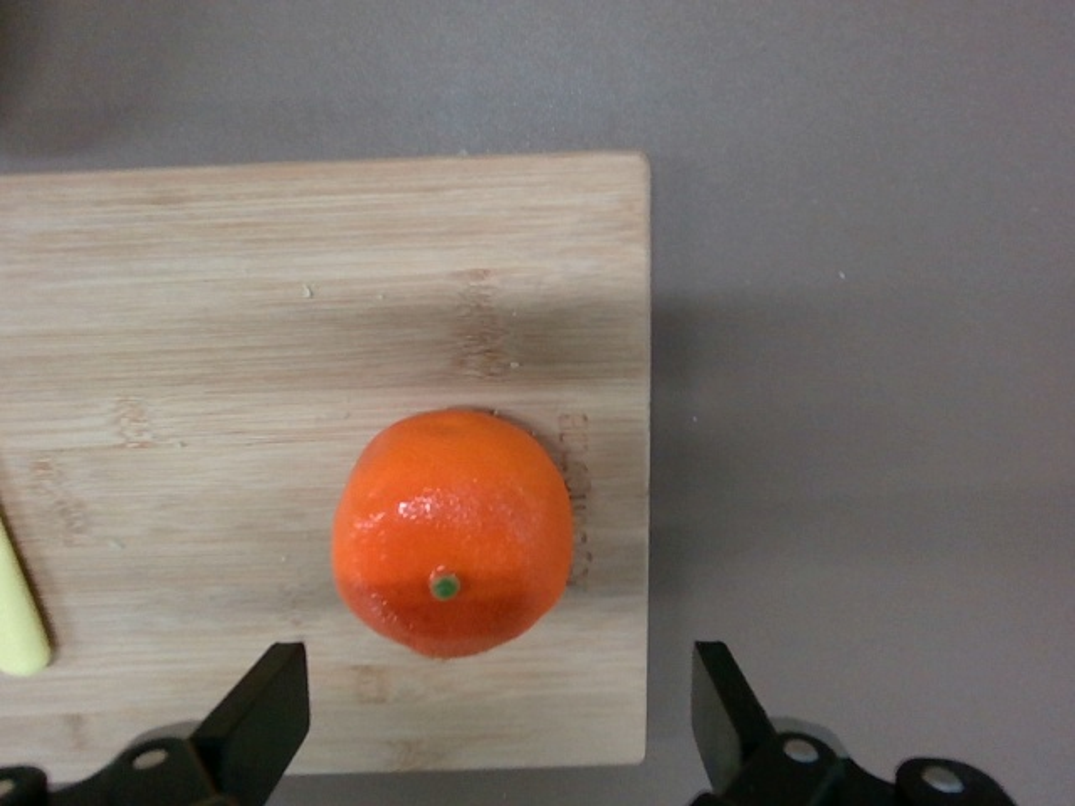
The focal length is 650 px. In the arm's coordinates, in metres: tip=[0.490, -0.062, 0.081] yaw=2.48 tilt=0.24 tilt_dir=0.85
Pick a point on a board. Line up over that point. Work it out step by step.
Board: pixel (252, 334)
Spot straight below the gripper: (507, 607)
Gap right in the image ≈ -0.085 m
Gap up in the image ≈ 0.068 m
Image right, in the arm's axes = (cos(yaw), sin(yaw)) = (cos(2.48), sin(2.48)) = (-0.789, 0.614)
Image up, in the arm's axes = (-sin(yaw), cos(yaw)) = (-0.614, -0.789)
Move = gap right × image right + gap up × image up = -0.085 × (-0.789, 0.614) + 0.068 × (-0.614, -0.789) = (0.025, -0.106) m
Target = tip + move = (0.490, -0.062) + (0.025, -0.106) = (0.515, -0.168) m
Distance to move = √(0.025² + (-0.106)²) = 0.109 m
Lined up before the move (within 0.02 m)? 0.109 ≥ 0.02, so no
